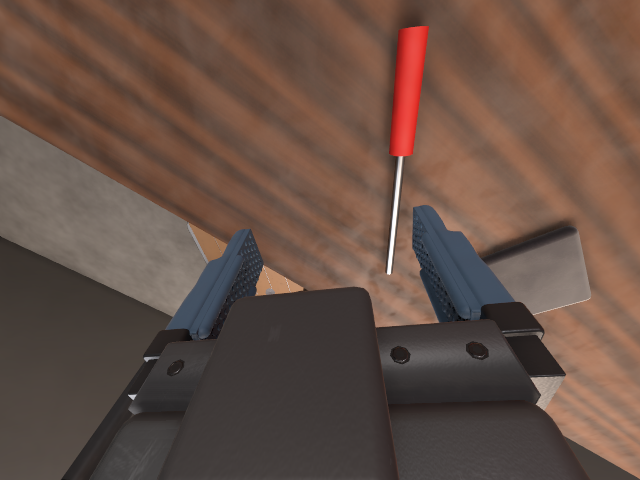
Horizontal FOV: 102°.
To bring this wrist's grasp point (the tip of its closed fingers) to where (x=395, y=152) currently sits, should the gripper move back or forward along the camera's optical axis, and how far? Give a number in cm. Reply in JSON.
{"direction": "forward", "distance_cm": 9.9}

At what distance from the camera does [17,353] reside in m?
1.240

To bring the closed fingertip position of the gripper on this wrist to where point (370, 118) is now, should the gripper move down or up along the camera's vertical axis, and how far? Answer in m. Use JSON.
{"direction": "up", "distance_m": 0.122}

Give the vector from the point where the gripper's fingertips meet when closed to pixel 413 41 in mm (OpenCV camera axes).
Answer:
(68, -157, 49)

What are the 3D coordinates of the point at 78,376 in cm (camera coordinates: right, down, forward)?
(-122.4, 69.2, 130.8)

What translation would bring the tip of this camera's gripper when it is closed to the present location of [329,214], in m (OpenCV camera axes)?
(0.005, -0.031, 0.169)

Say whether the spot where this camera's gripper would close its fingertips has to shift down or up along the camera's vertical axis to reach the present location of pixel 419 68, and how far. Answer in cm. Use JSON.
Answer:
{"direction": "up", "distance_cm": 14.3}

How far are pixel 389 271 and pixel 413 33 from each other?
251 millimetres

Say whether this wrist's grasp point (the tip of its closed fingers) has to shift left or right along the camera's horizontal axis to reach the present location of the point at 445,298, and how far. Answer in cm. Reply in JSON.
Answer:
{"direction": "right", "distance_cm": 4.4}

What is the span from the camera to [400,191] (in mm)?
285

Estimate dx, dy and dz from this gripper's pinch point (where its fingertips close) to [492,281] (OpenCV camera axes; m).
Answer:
(0.052, 0.016, -0.069)

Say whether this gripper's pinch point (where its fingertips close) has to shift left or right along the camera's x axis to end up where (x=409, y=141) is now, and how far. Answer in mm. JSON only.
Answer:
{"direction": "right", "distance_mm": 79}

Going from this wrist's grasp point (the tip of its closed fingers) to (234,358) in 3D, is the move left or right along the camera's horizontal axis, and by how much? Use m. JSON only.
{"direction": "left", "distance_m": 0.022}

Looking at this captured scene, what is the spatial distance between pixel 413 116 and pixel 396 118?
0.015 meters

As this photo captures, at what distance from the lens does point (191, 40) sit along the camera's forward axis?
24.1cm

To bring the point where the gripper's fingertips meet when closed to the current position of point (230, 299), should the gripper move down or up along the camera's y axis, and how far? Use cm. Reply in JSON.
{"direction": "down", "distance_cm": 3.0}

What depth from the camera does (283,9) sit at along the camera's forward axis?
22.2 cm

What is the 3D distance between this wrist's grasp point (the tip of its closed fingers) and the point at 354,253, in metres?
0.204

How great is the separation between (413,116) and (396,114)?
1.5cm

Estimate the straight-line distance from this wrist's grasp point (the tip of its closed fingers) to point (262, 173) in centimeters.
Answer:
18.3
